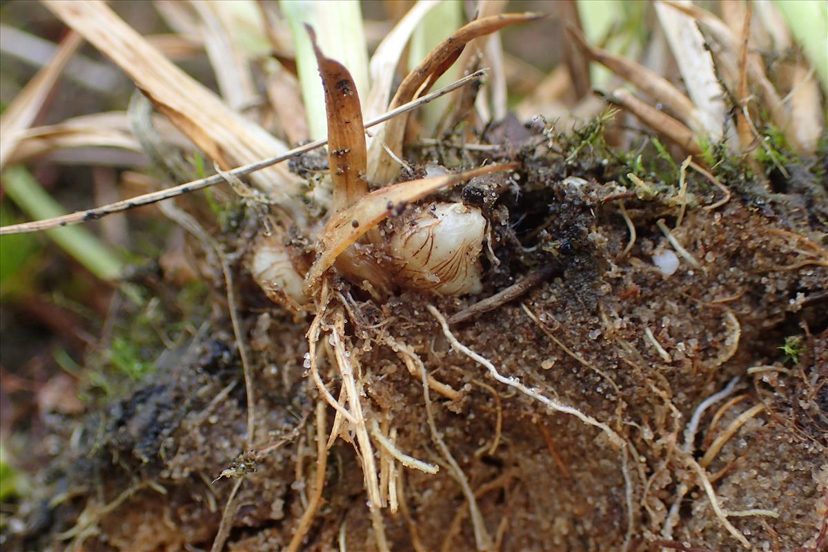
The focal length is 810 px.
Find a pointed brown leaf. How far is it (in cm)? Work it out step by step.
Location: (343, 131)
Opposite edges: (308, 25), (352, 203)
Span in pixels = sqrt((352 - 308)^2 + (203 - 25)^2) = 183 px
Physical span ≈ 1.4 cm
Depth = focal length * physical span / span in pixels = 810 * 1.4 / 183 = 6.2 cm
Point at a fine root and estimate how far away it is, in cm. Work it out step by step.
Location: (520, 386)
Opposite edges: (427, 306), (622, 447)
Span in pixels = sqrt((622 - 427)^2 + (447 - 306)^2) = 241 px
Physical span ≈ 1.9 cm
Depth = focal length * physical span / span in pixels = 810 * 1.9 / 241 = 6.4 cm
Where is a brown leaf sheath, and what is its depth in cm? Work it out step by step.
Location: (379, 211)
Opposite edges: (305, 281), (515, 163)
Span in pixels = sqrt((515 - 305)^2 + (281 - 163)^2) = 241 px
Physical span ≈ 1.7 cm
Depth = focal length * physical span / span in pixels = 810 * 1.7 / 241 = 5.7 cm
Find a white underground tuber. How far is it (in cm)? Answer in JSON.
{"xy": [439, 249], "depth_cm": 6.1}
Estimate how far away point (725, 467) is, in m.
0.07
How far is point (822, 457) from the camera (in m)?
0.06
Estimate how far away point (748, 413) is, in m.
0.07
